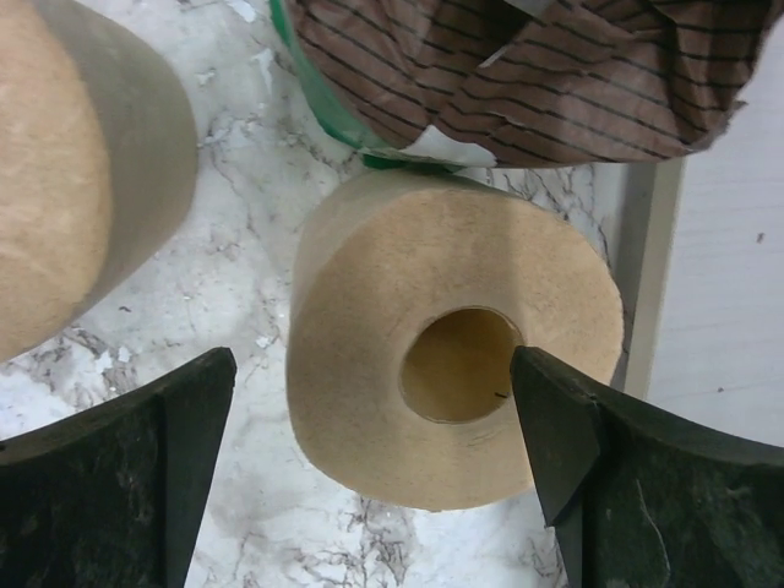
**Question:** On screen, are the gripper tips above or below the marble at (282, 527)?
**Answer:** Above.

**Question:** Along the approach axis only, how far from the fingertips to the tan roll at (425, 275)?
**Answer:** 0.012m.

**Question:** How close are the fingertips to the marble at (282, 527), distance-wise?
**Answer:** 0.197m.

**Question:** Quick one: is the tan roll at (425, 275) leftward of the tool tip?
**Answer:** No.

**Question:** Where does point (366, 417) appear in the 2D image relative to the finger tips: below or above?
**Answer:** Below.

